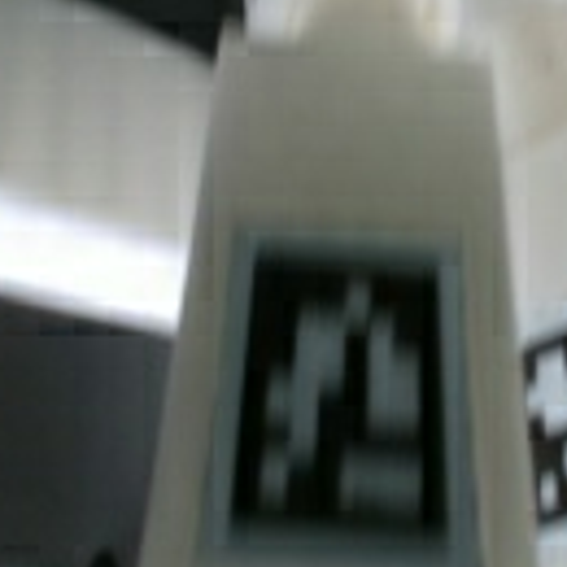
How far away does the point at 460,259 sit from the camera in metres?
0.074

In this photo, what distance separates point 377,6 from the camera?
3.80 inches

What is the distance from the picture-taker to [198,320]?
7.3 cm

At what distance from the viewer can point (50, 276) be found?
14.4cm

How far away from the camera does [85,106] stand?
0.463ft

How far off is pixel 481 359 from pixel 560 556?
66mm

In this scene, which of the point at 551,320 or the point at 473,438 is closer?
the point at 473,438

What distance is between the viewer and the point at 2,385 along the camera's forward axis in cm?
23.8

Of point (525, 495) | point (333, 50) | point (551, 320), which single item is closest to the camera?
point (525, 495)

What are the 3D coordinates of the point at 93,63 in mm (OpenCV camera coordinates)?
(-38, -25, 145)

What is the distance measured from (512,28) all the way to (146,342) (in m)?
0.134

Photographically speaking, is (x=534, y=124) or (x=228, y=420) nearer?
(x=228, y=420)

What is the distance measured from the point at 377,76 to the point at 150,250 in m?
0.069

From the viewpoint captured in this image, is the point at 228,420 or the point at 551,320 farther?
the point at 551,320

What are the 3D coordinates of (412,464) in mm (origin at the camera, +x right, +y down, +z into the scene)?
(12, 10, 65)

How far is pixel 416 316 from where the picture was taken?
0.071m

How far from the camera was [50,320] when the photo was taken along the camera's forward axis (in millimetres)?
218

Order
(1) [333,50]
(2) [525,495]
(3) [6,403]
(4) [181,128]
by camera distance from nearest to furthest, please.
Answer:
(2) [525,495] → (1) [333,50] → (4) [181,128] → (3) [6,403]

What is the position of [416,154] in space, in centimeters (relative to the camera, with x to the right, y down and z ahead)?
(1.6, -0.9, 8.0)

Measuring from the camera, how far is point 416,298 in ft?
0.236
